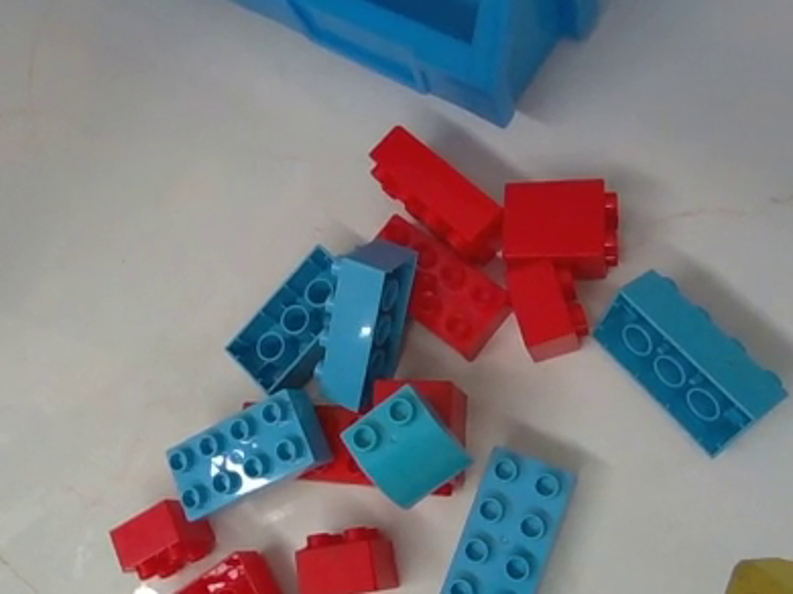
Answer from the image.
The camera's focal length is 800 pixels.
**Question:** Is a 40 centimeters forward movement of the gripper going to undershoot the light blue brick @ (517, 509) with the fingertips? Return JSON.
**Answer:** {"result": false}

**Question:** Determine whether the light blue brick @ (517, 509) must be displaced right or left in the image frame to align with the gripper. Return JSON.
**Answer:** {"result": "left"}

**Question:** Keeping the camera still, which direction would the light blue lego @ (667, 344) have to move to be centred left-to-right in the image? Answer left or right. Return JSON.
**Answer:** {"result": "left"}

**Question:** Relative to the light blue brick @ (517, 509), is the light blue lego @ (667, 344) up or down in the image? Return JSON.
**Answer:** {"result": "up"}

